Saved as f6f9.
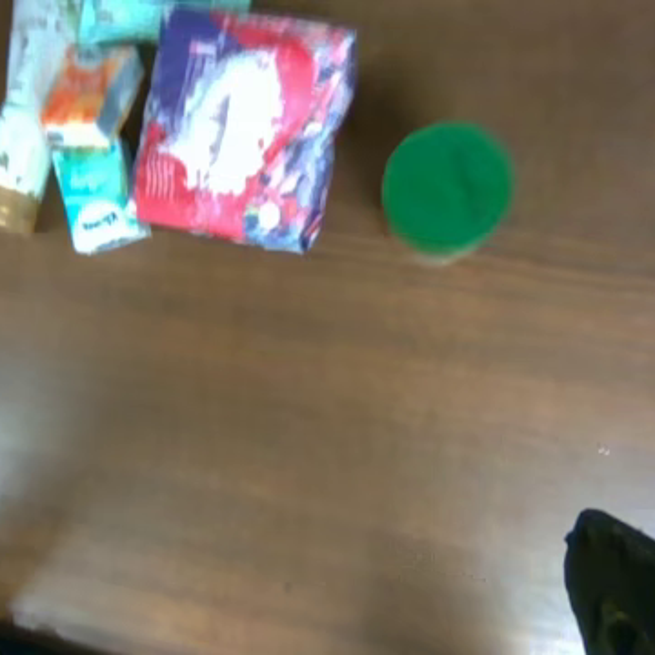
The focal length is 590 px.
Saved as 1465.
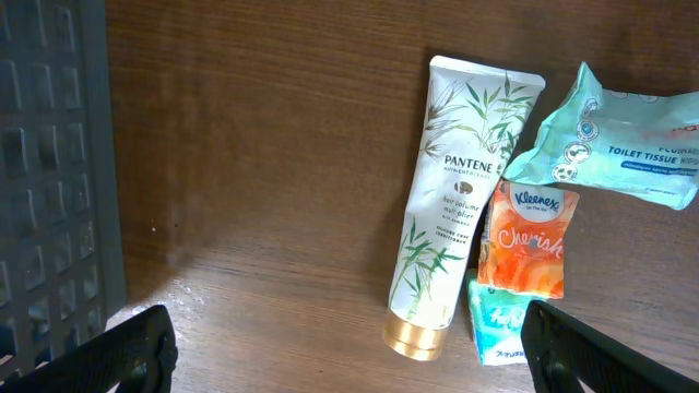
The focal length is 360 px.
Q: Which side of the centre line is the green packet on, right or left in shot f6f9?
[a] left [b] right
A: [a]
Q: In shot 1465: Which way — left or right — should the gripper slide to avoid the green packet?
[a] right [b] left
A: [b]
